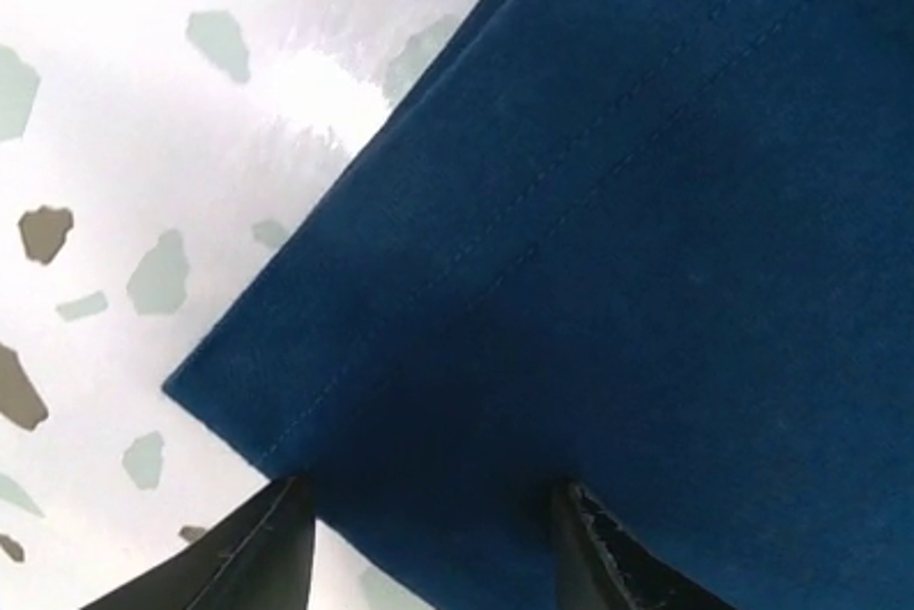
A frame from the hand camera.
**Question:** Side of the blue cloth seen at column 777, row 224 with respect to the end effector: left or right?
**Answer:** right

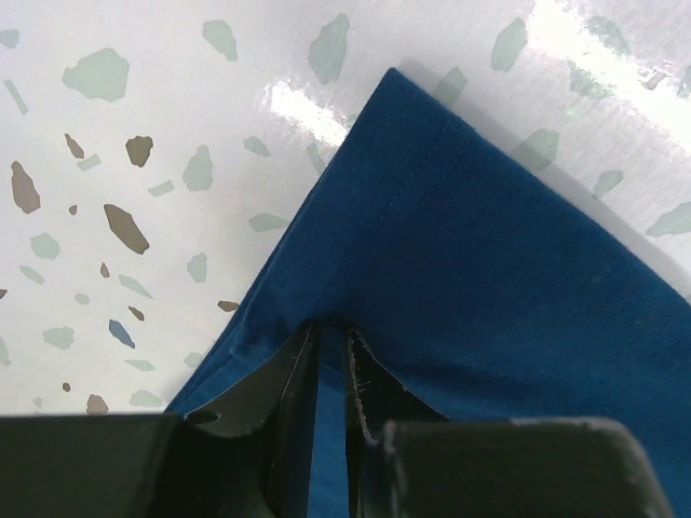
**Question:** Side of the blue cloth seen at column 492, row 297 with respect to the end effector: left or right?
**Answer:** right

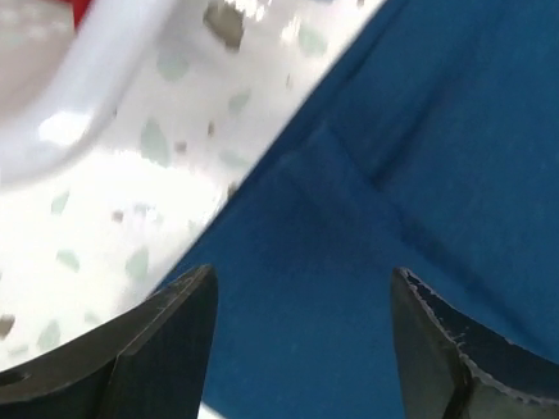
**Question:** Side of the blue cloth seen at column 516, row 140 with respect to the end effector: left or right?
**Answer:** right

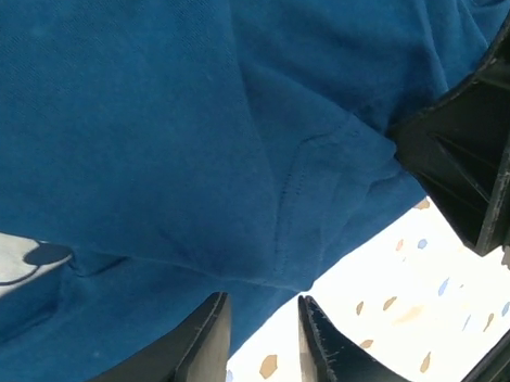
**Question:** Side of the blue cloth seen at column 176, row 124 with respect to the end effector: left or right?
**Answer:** left

